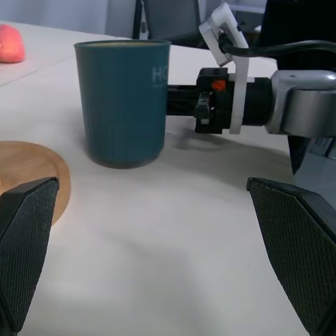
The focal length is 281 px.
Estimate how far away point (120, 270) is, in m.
0.169
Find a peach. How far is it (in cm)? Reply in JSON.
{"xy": [7, 44], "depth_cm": 48.6}
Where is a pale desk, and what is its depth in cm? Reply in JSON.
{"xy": [185, 237], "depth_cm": 19.3}
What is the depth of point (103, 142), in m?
0.245
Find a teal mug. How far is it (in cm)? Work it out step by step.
Location: (123, 103)
Edge pixels: (81, 103), (166, 103)
Size in pixels = 166 - 81 = 85 px
Actual size ≈ 7.3 cm
Depth = focal length · actual size / size in pixels = 281 · 7.3 / 85 = 24.1 cm
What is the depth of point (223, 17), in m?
0.230
